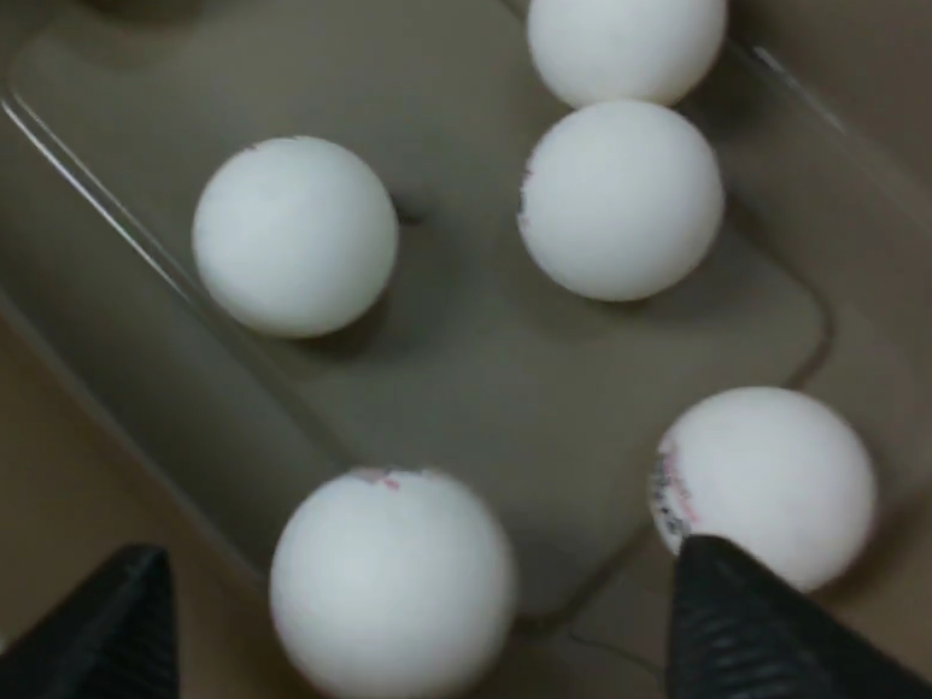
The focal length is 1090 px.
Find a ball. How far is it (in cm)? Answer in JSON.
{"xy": [393, 583], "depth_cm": 17.6}
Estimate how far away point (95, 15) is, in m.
0.245
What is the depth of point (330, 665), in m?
0.176
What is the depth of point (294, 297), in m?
0.203
